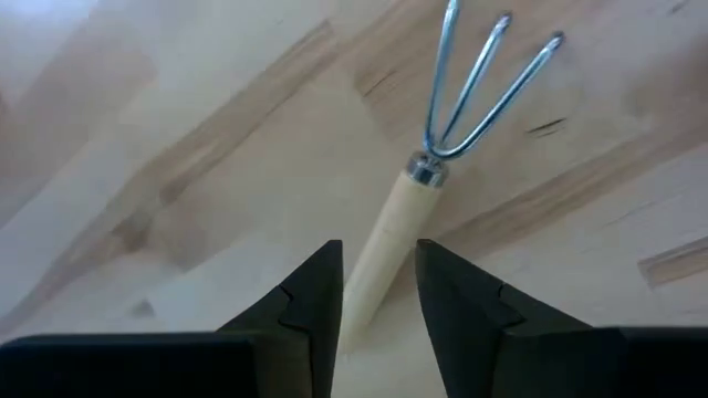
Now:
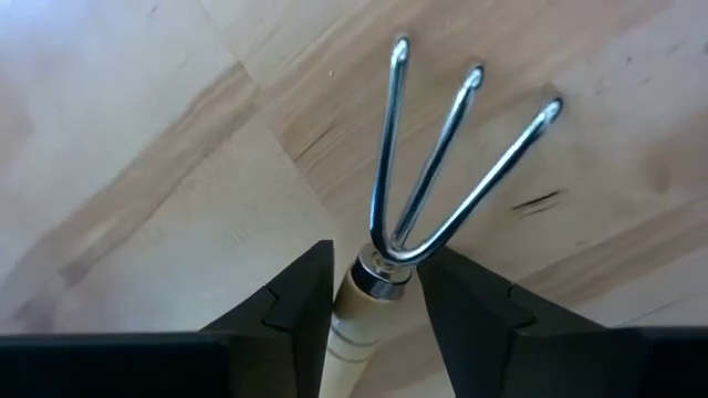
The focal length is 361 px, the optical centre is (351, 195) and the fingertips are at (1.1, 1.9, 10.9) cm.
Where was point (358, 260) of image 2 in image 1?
[412, 160]
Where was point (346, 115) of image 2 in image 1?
[407, 60]
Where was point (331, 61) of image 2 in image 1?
[399, 18]
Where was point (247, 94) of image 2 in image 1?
[330, 45]
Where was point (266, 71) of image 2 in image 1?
[346, 26]
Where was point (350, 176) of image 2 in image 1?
[405, 108]
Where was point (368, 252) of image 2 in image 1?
[418, 155]
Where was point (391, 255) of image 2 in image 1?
[437, 153]
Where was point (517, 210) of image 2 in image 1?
[531, 133]
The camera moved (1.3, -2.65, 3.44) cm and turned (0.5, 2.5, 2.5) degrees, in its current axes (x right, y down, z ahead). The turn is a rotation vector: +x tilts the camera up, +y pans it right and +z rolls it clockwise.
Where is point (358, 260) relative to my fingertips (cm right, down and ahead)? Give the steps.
Match in image 1: (412, 160)
Lens distortion: small
With the camera's turn undone = (412, 160) rotated by (-0.5, -2.5, -2.5) degrees = (394, 161)
Parallax in y = 161 - 260 = -99 px
Pixels from centre = 161 - 195 = -34 px
Depth = (focal length * move down - pixels from centre * move ahead) / parallax = (361 * (-2.65) - (-34) * 3.44) / (-99) = (-956.65 - (-116.96)) / (-99) = -839.69 / (-99) = 8.5 cm
Right of the camera = (x - centre x) * depth / focal length = (358 - 351) * 8.5 / 361 = 0.2 cm
Down from the camera = (y - centre y) * depth / focal length = (260 - 195) * 8.5 / 361 = 1.5 cm
From the fingertips = (right, down, depth) - fingertips = (0.2, 1.5, 8.5) - (1.1, 1.9, 10.9) = (-0.9, -0.4, -2.4) cm
Between the fingers? maybe
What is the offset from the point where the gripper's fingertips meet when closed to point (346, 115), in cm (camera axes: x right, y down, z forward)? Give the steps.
Match in image 1: (407, 60)
Lens distortion: small
With the camera's turn undone = (407, 60) rotated by (-0.5, -2.5, -2.5) degrees = (385, 62)
Parallax in y = 62 - 115 = -53 px
Pixels from centre = 62 - 195 = -133 px
Depth = (focal length * move down - pixels from centre * move ahead) / parallax = (361 * (-2.65) - (-133) * 3.44) / (-53) = (-956.65 - (-457.52)) / (-53) = -499.13 / (-53) = 9.4 cm
Right of the camera = (x - centre x) * depth / focal length = (346 - 351) * 9.4 / 361 = -0.1 cm
Down from the camera = (y - centre y) * depth / focal length = (115 - 195) * 9.4 / 361 = -2.1 cm
From the fingertips = (right, down, depth) - fingertips = (-0.1, -2.1, 9.4) - (1.1, 1.9, 10.9) = (-1.2, -4.0, -1.5) cm
Between the fingers? no
